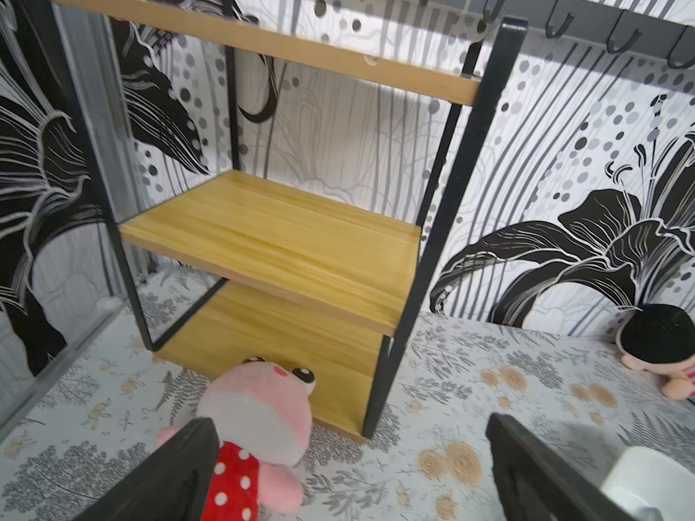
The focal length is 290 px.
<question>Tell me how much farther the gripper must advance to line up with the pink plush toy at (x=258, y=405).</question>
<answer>11.8 centimetres</answer>
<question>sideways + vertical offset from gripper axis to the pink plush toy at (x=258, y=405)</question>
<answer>7.9 centimetres to the left, 13.7 centimetres down</answer>
